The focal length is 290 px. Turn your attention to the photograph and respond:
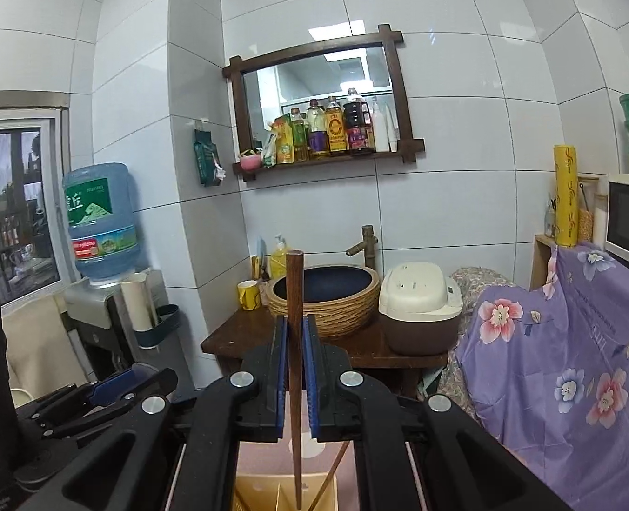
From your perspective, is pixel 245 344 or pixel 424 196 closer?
pixel 245 344

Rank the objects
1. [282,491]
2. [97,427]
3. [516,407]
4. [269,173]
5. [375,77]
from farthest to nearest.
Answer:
1. [269,173]
2. [375,77]
3. [516,407]
4. [282,491]
5. [97,427]

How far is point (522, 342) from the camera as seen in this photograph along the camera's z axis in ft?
1.94

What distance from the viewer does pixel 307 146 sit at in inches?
40.78

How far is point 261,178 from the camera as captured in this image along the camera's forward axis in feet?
3.89

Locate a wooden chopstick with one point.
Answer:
(295, 368)

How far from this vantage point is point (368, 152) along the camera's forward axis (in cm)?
95.5

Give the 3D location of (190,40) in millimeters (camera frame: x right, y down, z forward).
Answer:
(-478, -859, 818)

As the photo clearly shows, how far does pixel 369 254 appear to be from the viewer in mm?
1071

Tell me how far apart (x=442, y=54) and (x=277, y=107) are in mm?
736

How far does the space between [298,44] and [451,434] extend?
131.7cm

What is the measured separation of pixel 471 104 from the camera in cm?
88.4

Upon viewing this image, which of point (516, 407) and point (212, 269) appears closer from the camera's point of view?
point (516, 407)

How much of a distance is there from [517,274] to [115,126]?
1771 millimetres

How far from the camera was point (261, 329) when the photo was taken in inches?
38.64

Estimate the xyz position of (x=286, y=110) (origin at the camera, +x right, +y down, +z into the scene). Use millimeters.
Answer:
(-111, -613, 1094)

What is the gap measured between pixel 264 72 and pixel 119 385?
126.8cm

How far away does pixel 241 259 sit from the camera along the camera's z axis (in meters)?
1.22
